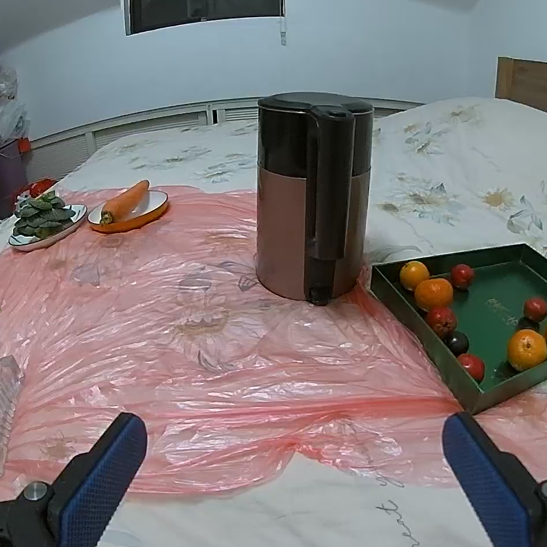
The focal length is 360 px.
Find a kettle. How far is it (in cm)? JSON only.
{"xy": [299, 118], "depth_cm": 30.8}
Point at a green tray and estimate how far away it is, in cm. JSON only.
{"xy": [511, 274], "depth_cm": 46.7}
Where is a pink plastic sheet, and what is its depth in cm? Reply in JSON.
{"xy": [155, 321], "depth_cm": 37.6}
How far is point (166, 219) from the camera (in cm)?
60.9
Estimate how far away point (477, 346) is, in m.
0.347
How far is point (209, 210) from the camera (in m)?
0.618
